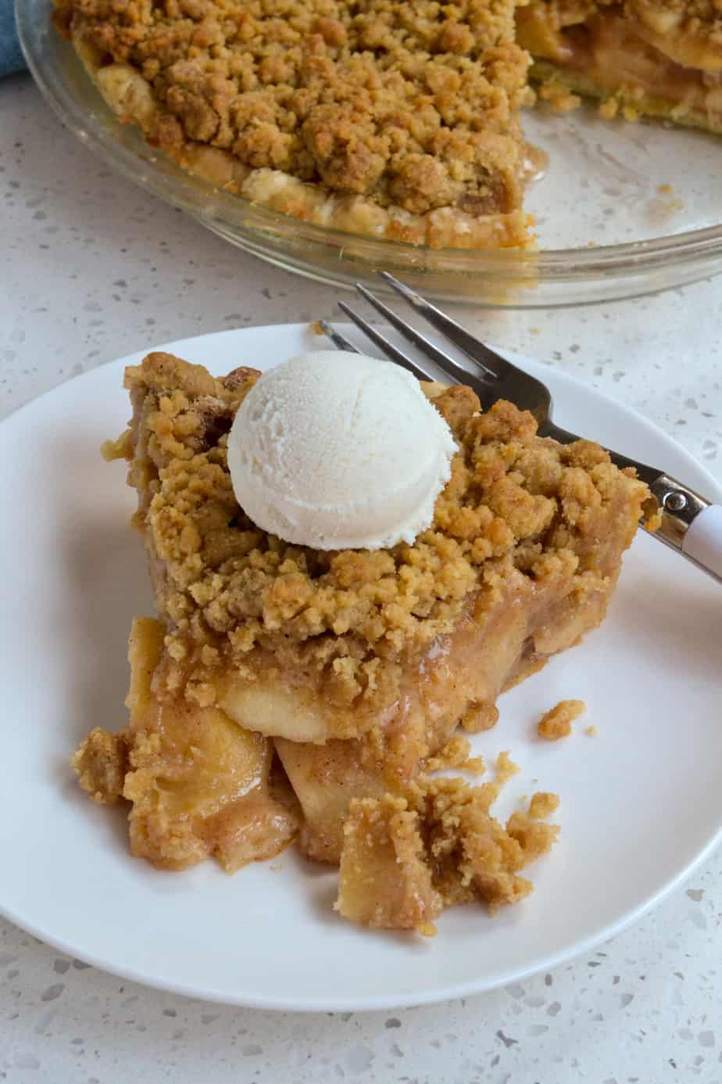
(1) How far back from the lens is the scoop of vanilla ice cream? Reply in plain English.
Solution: 38.8 cm or so.
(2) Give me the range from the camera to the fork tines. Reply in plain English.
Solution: 48.5 cm from the camera.
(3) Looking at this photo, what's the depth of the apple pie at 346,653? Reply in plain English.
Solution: I'd estimate 39.0 cm.
